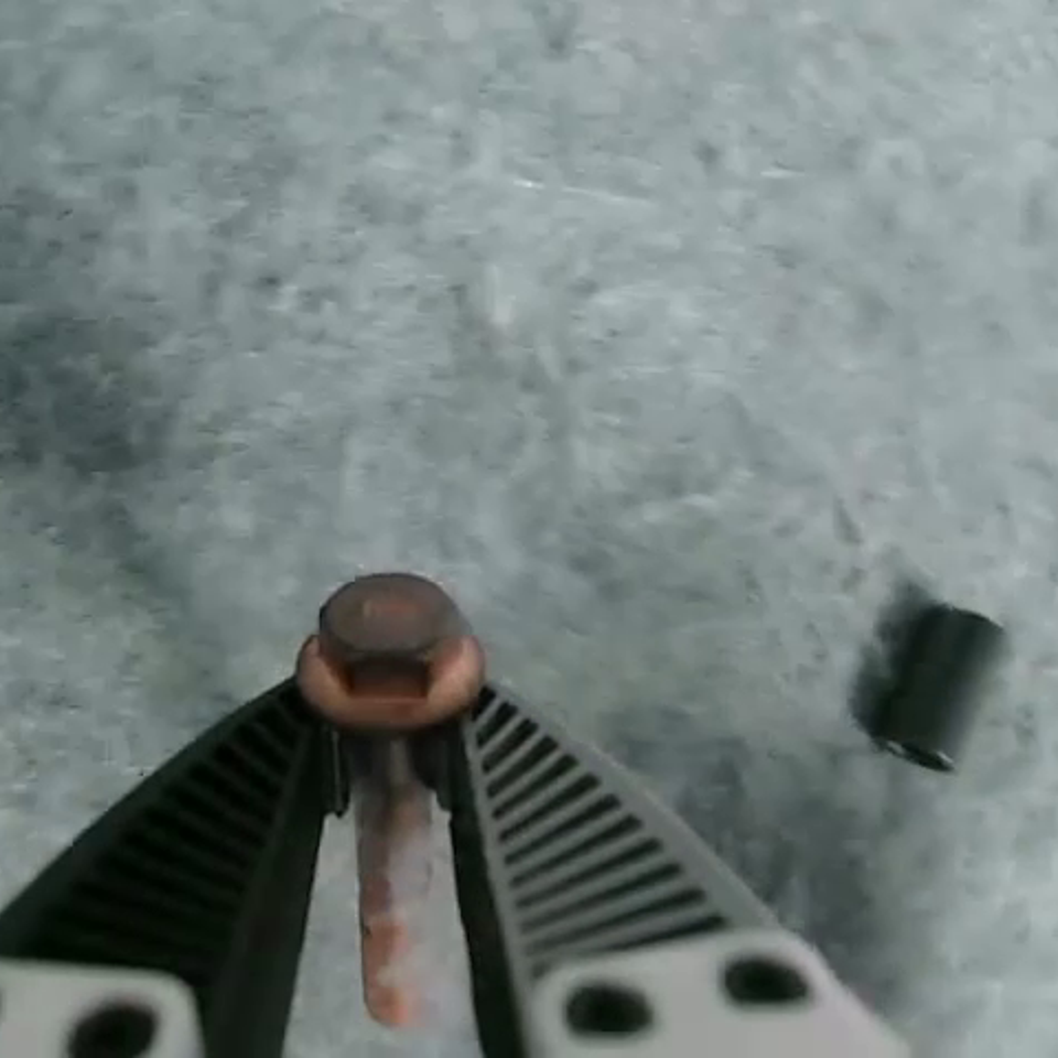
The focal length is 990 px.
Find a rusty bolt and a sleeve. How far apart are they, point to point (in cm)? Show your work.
Rusty bolt: at (386, 653), depth ≈ 11.2 cm
Sleeve: at (931, 686), depth ≈ 21.9 cm
Offset across the image ≈ 11.7 cm
Depth offset = 21.9 − 11.2 = 10.7 cm
Straight-line distance = √(offset across the image² + depth offset²) = √(11.7² + 10.7²) = 15.9 cm
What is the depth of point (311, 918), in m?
0.18
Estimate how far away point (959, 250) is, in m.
0.25
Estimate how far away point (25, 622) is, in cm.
17.1
